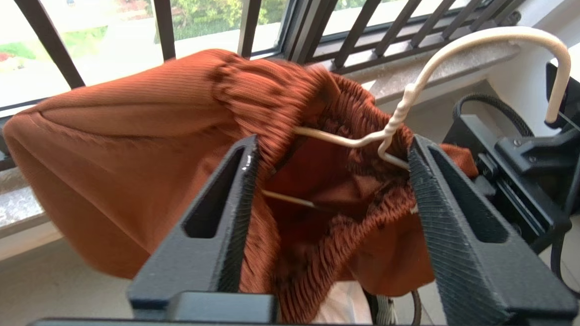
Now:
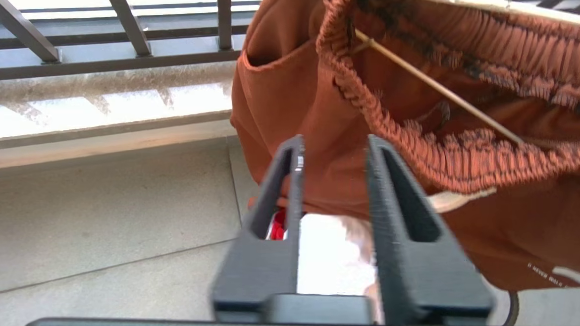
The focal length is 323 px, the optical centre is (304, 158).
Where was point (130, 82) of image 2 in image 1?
[8, 182]
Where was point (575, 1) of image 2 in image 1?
[414, 28]
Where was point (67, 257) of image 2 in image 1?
out of view
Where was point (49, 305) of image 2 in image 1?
out of view
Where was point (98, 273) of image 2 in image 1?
out of view
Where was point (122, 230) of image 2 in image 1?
out of view
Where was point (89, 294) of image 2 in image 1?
out of view
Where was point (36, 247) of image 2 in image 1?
out of view
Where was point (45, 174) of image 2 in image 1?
out of view
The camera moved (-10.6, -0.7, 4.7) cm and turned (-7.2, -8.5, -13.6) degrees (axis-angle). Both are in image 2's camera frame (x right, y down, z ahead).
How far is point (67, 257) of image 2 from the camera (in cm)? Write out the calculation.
In image 1: out of view, so can't triangulate
Depth by eye ≈ 75.9 cm
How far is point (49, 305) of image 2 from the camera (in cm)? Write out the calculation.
In image 1: out of view, so can't triangulate
Depth by eye ≈ 73.4 cm
